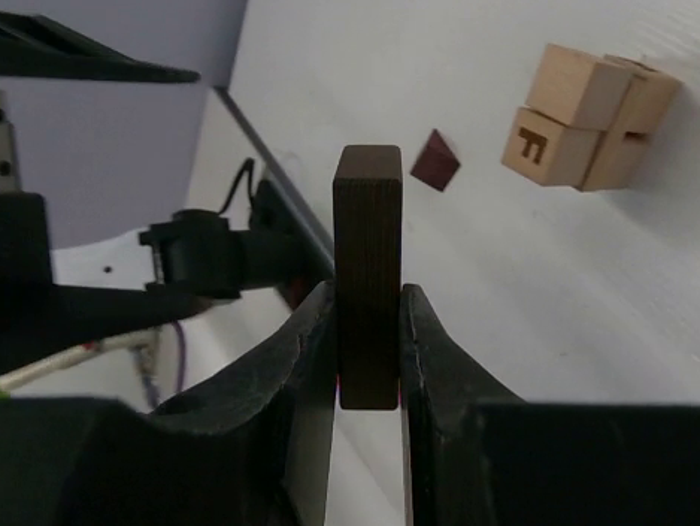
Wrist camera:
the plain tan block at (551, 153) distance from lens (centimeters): 27.0
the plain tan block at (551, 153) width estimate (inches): 1.6
